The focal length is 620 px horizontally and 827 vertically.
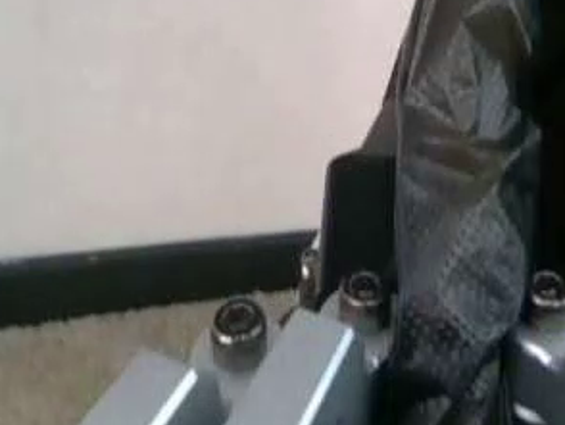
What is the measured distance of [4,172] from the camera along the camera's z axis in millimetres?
490

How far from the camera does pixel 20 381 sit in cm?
52.1

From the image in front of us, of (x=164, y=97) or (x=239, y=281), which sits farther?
(x=239, y=281)

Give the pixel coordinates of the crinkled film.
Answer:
(475, 156)

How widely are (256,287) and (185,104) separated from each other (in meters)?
0.173

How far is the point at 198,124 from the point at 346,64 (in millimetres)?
132

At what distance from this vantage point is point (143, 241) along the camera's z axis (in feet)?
1.850

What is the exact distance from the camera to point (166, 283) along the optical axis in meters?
0.585

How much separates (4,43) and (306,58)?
0.731 feet

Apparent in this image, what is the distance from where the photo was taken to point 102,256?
554 millimetres

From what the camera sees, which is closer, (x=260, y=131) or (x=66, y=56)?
(x=66, y=56)

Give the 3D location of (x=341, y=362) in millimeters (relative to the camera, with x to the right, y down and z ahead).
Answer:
(8, 15, 83)

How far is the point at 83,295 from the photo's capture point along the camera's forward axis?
1.842 feet

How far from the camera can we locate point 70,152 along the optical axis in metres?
0.498

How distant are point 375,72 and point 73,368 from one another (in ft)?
1.026

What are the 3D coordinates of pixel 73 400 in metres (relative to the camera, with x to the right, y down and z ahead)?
(-0.159, 0.108, 0.518)

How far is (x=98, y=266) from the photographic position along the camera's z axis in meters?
0.555
